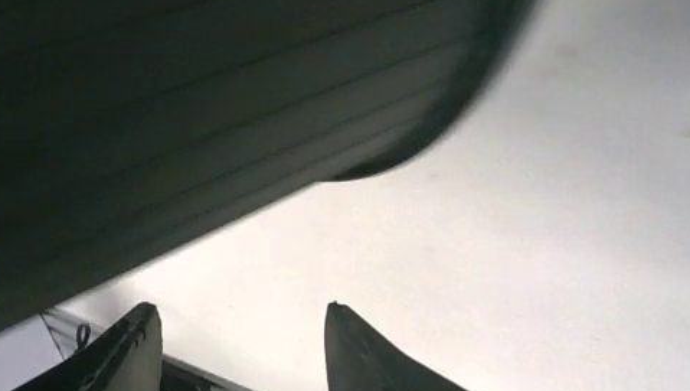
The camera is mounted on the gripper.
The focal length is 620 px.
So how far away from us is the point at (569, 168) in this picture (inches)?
9.3 in
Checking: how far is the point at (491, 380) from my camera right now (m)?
0.300 m
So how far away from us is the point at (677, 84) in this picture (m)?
0.204 m
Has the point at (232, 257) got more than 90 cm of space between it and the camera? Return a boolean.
false
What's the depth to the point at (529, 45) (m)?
0.225 m
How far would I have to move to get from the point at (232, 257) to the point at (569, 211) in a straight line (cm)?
22.5 cm
